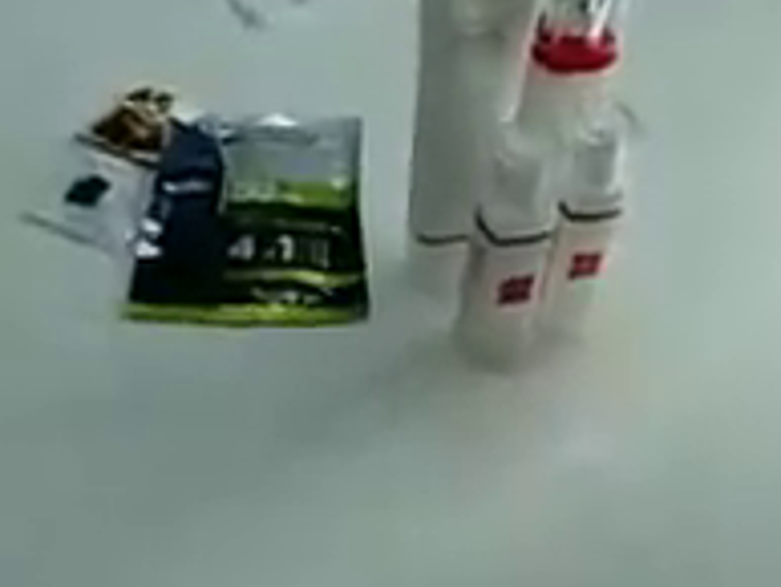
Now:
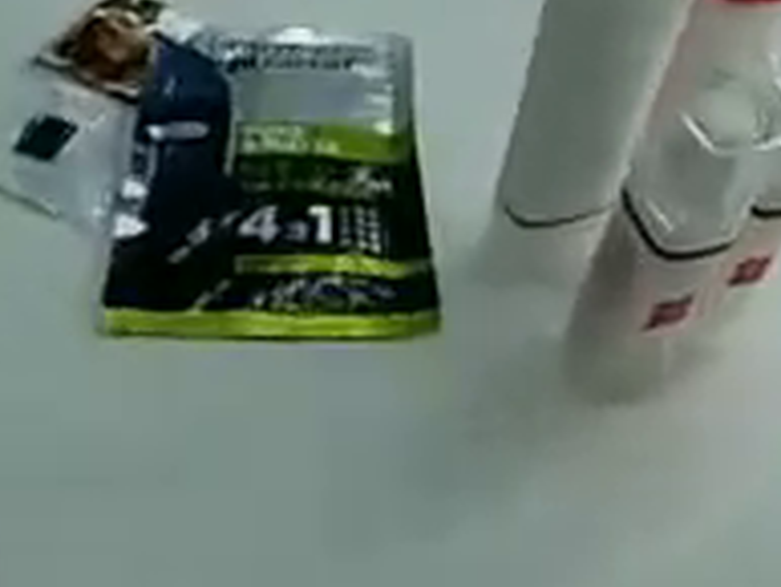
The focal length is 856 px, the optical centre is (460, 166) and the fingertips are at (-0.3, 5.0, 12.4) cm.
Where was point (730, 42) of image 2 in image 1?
[557, 101]
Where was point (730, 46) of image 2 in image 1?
[557, 104]
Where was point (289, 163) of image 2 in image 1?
[264, 208]
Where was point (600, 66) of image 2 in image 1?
[461, 126]
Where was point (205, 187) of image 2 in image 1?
[204, 225]
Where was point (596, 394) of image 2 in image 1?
[476, 362]
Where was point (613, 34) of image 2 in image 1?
[465, 102]
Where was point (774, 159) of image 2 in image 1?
[573, 173]
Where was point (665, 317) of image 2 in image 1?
[513, 294]
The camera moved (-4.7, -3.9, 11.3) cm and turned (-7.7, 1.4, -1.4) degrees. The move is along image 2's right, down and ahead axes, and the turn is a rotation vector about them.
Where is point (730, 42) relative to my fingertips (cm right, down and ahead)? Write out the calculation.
Match in image 1: (557, 101)
Lens distortion: small
Without the rotation = (557, 101) rotated by (7.7, -1.4, 1.4) degrees = (541, -14)
Parallax in x = 541 - 730 = -189 px
Pixels from centre = 541 - 460 = 81 px
Depth = (focal length * move right - pixels from centre * move ahead) / parallax = (856 * (-4.7) - 81 * 11.3) / (-189) = (-4023.2 - 915.3) / (-189) = -4938.5 / (-189) = 26.1 cm
Right of the camera ≈ 8.6 cm
Down from the camera ≈ -4.0 cm
From the fingertips = (right, down, depth) - fingertips = (8.6, -4.0, 26.1) - (-0.3, 5.0, 12.4) = (8.9, -9.0, 13.7) cm
Between the fingers? no
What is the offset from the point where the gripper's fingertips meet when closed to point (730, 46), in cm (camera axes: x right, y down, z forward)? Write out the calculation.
Match in image 1: (557, 104)
Lens distortion: small
Without the rotation = (557, 104) rotated by (7.7, -1.4, 1.4) degrees = (540, -11)
Parallax in x = 540 - 730 = -190 px
Pixels from centre = 540 - 460 = 80 px
Depth = (focal length * move right - pixels from centre * move ahead) / parallax = (856 * (-4.7) - 80 * 11.3) / (-190) = (-4023.2 - 904) / (-190) = -4927.2 / (-190) = 25.9 cm
Right of the camera ≈ 8.5 cm
Down from the camera ≈ -3.8 cm
From the fingertips = (right, down, depth) - fingertips = (8.5, -3.8, 25.9) - (-0.3, 5.0, 12.4) = (8.8, -8.8, 13.5) cm
Between the fingers? no
